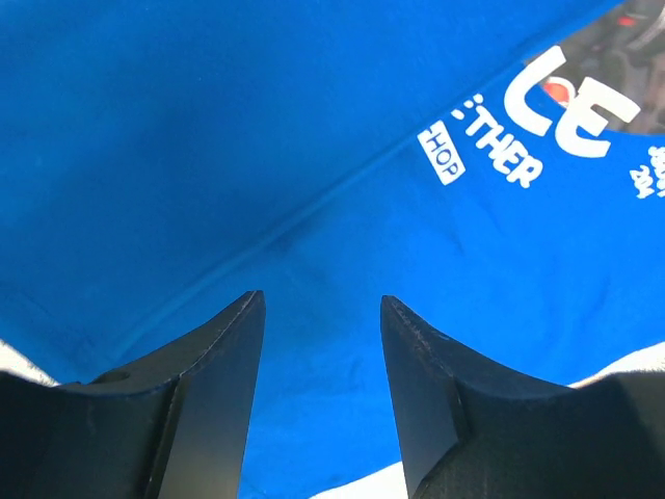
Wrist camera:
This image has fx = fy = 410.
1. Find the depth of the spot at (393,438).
Roughly 0.284 metres from the viewpoint.
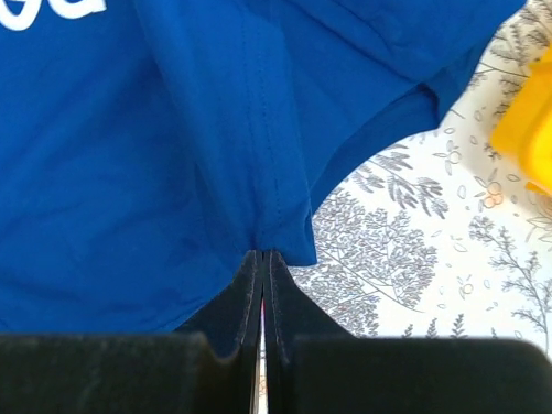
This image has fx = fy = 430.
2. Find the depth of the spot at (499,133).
Roughly 0.267 metres from the viewpoint.
